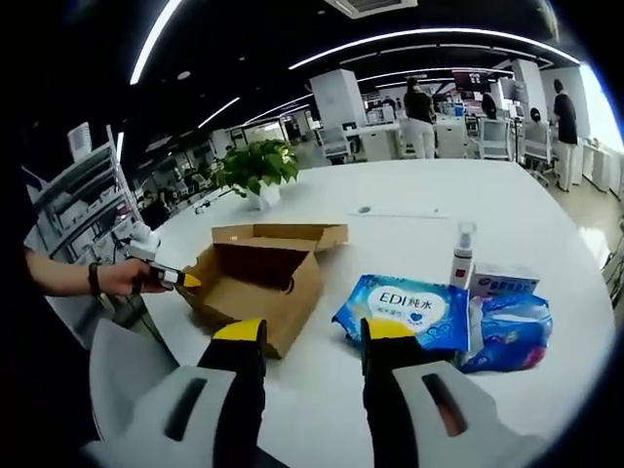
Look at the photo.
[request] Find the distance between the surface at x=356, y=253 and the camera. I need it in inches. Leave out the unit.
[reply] 17.2
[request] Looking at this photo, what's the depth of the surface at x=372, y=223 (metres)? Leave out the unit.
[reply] 0.523
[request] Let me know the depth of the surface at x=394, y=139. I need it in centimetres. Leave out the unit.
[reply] 286.7
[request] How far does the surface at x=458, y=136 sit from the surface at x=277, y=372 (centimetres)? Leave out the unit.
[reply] 310.5
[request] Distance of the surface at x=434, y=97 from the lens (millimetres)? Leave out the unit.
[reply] 3589
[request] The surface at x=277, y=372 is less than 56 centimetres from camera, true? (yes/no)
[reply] Yes.
